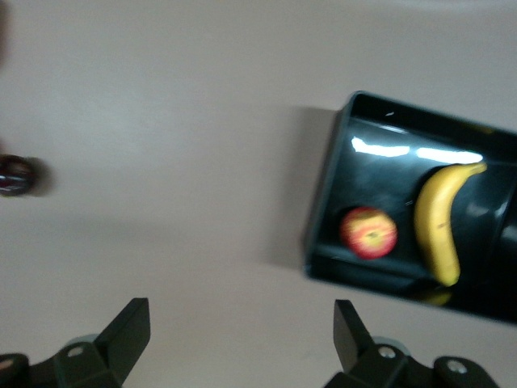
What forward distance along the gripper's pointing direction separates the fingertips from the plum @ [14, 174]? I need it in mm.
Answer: ~275mm
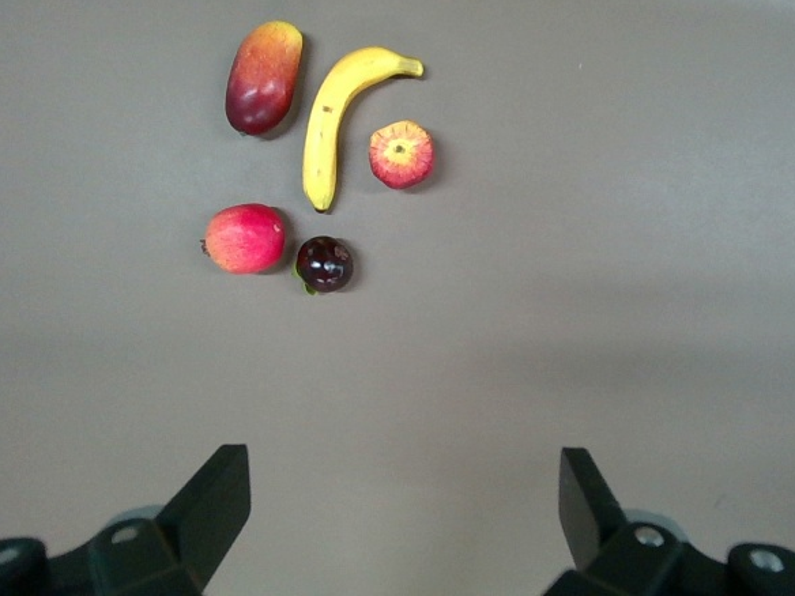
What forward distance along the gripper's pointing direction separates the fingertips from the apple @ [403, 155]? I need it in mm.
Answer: ~371mm
